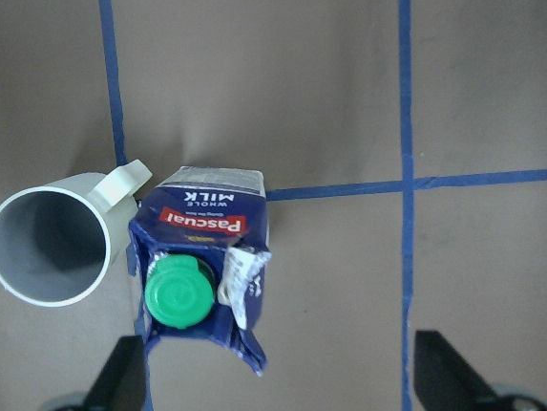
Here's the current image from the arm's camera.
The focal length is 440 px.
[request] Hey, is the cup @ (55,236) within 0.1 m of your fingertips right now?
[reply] No
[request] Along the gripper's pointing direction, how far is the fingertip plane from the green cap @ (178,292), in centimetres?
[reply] ~3.3 cm
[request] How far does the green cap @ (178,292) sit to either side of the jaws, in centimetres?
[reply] Left by 4.0 cm
